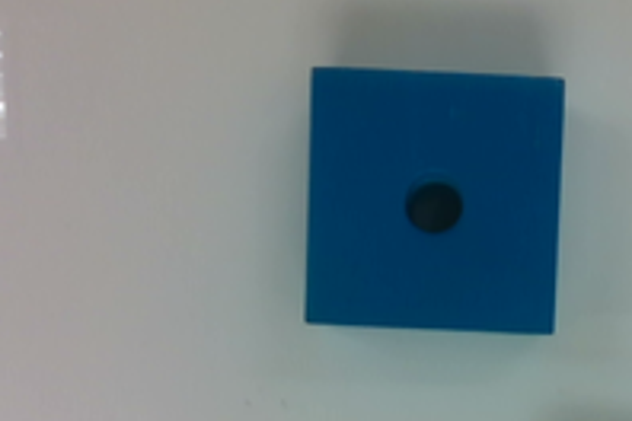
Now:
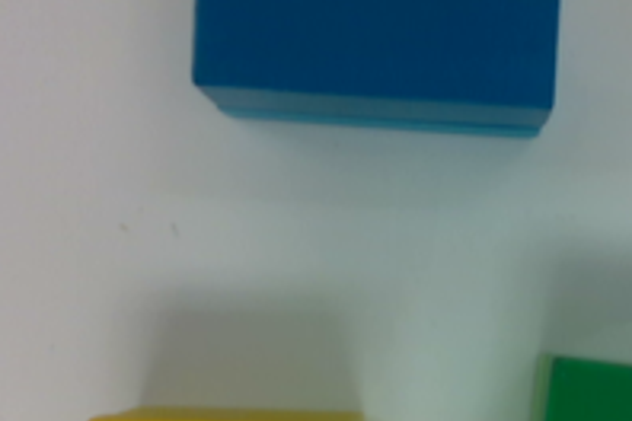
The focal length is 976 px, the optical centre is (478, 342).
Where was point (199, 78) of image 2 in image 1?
[310, 318]
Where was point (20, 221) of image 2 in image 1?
[175, 399]
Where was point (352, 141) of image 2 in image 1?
[411, 337]
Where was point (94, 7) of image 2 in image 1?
[226, 246]
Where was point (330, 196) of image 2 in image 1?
[395, 376]
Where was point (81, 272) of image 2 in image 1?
out of view
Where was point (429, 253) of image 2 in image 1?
[466, 416]
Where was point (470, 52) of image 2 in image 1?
[496, 295]
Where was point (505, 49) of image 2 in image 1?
[520, 292]
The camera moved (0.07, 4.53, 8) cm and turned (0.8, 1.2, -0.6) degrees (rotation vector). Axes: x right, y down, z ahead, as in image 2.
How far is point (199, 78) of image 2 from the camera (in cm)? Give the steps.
Match in image 1: (310, 318)
Lens distortion: small
Corrected for the turn = (310, 318) rotated by (-0.8, -1.2, 0.6) degrees = (289, 330)
Shift in y = 330 − 78 = 252 px
Pixels from centre = 330 − 342 = -12 px
Depth = (focal length × move down − pixels from centre × move ahead) ÷ shift = (976 × 4.53 − (-12) × 8) ÷ 252 = (4421.28 − (-96)) ÷ 252 = 4517.28 ÷ 252 = 17.9 cm
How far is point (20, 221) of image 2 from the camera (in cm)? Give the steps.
Match in image 1: (175, 399)
Lens distortion: small
Corrected for the turn = (175, 399) rotated by (-0.8, -1.2, 0.6) degrees = (151, 410)
Shift in y = 410 − 221 = 189 px
Pixels from centre = 410 − 342 = 68 px
Depth = (focal length × move down − pixels from centre × move ahead) ÷ shift = (976 × 4.53 − 68 × 8) ÷ 189 = (4421.28 − 544) ÷ 189 = 3877.28 ÷ 189 = 20.5 cm
